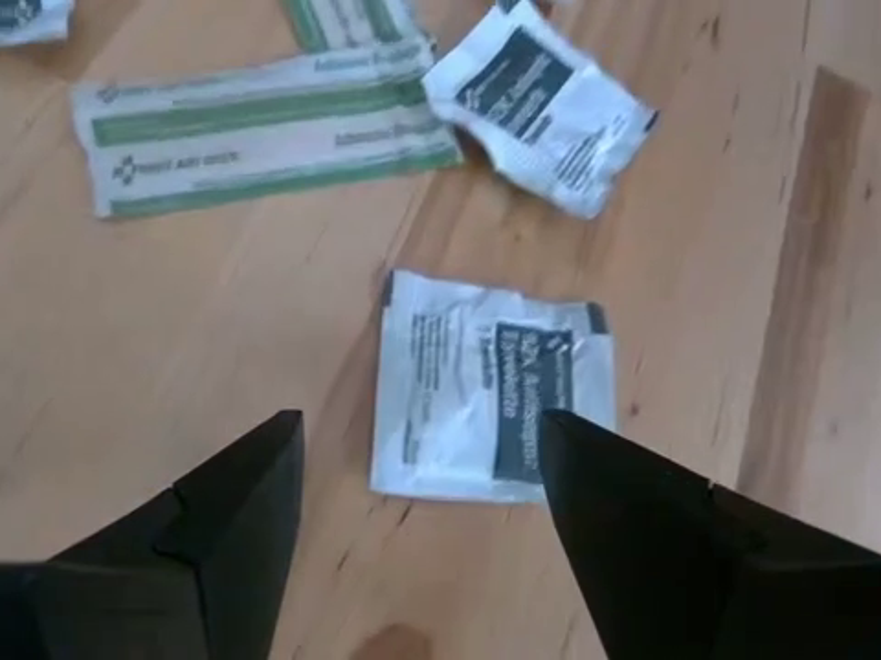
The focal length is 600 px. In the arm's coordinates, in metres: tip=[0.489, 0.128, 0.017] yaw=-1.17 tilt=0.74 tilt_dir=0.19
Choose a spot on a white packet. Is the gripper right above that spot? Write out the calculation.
White packet: at (492, 389)
Spot straight below the gripper: (409, 446)
Offset right in the image ≈ 0.019 m
Offset up in the image ≈ 0.014 m
Image right, in the arm's axes = (cos(yaw), sin(yaw)) = (cos(-1.17), sin(-1.17)) = (0.390, -0.921)
Image up, in the arm's axes = (-sin(yaw), cos(yaw)) = (0.921, 0.390)
Move = offset right × image right + offset up × image up = 0.019 × (0.390, -0.921) + 0.014 × (0.921, 0.390) = (0.020, -0.012) m
New position = tip + move = (0.489, 0.128) + (0.020, -0.012) = (0.509, 0.116) m
Distance to move = √(0.020² + (-0.012)²) = 0.023 m
Lined up (within 0.02 m)? 0.023 ≥ 0.02, so no
